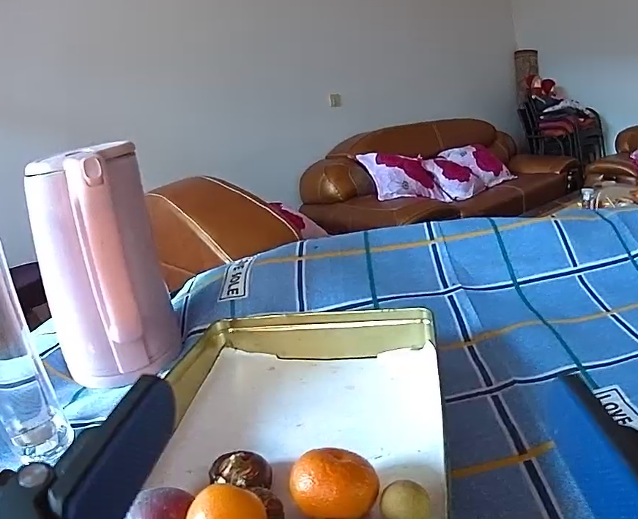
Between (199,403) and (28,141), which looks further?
(28,141)

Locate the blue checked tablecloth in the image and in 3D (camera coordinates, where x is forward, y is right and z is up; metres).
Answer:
(628,308), at (0.373, 0.311, -0.051)

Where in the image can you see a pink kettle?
[100,264]

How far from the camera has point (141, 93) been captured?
224.2 centimetres

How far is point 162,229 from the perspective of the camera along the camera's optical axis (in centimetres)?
150.9

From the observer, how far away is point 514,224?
49.7 cm

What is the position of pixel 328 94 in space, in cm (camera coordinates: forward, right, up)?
(292.6, 5.3, 112.3)

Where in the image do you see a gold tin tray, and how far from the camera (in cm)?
(310, 320), 38.6 cm

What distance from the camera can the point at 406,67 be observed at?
3.258 meters

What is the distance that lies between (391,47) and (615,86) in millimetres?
2238

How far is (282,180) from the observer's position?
284.7 centimetres

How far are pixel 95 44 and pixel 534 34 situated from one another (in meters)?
4.063

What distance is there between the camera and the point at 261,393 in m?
0.355

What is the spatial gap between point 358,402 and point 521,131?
4.488 m

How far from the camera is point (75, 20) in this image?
1.921 metres

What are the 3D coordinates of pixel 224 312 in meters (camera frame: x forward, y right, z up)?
(0.489, -0.105, -0.059)

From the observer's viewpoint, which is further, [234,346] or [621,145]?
[621,145]

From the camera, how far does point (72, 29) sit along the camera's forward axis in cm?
192.3

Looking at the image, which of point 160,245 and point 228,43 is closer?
point 160,245

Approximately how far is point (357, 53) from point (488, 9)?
1.851 metres
